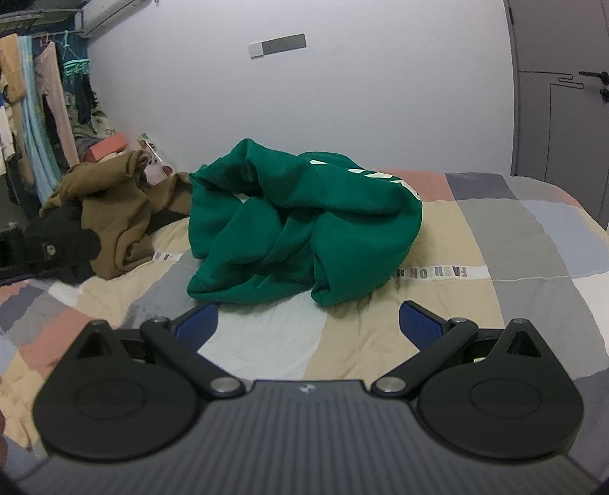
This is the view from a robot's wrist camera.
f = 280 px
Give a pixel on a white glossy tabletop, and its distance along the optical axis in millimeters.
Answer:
No white glossy tabletop in view, so I can't say.
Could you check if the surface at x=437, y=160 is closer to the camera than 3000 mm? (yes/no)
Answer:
yes
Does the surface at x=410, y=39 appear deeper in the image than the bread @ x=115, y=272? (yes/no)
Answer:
I'd need a view that shows the bread, and this one doesn't.
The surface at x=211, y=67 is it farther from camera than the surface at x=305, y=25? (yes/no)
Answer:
yes
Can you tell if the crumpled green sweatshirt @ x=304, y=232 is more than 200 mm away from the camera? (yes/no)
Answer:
yes
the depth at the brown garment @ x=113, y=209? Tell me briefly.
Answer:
Estimated at 584 mm.
